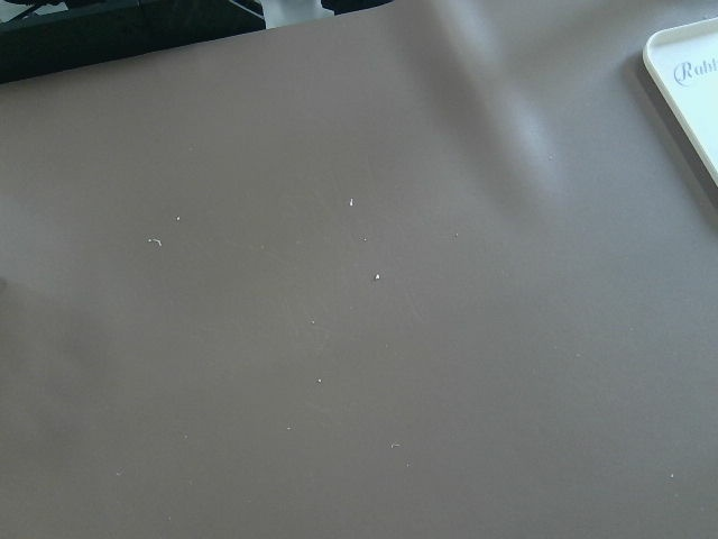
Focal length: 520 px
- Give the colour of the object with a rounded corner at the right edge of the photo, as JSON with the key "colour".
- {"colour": "white"}
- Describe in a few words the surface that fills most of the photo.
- A plain, smooth grey-brown tabletop
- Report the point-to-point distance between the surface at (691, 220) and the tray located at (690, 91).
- 14 centimetres
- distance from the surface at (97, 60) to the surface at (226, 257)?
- 23 centimetres
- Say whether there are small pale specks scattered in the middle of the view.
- Yes, there are several.
